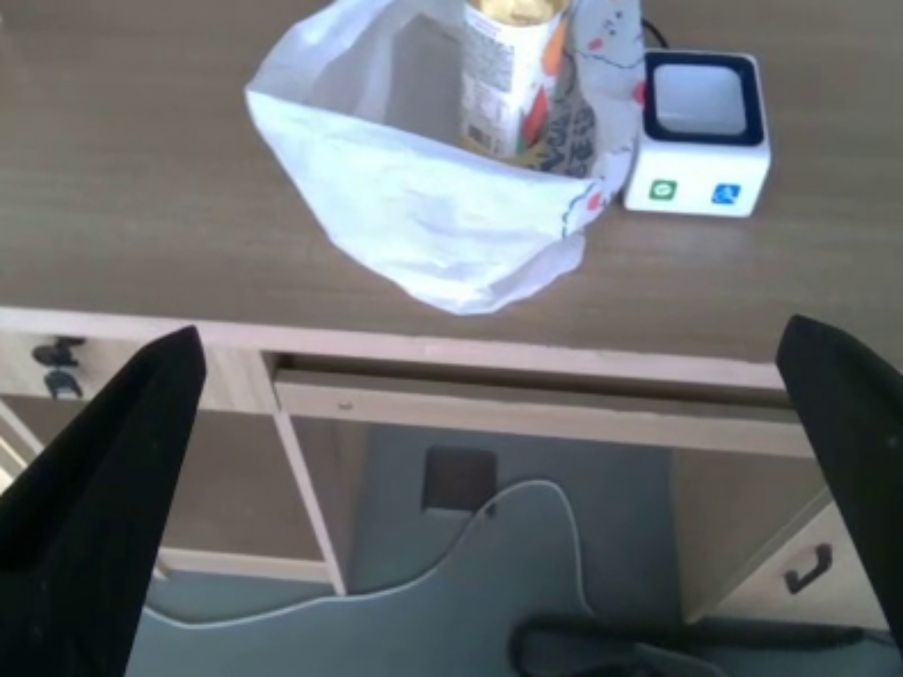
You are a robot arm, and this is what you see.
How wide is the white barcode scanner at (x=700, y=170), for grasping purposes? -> 8.6 centimetres
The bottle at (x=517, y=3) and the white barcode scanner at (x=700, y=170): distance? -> 17.1 centimetres
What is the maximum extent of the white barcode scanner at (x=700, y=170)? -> 12.2 centimetres
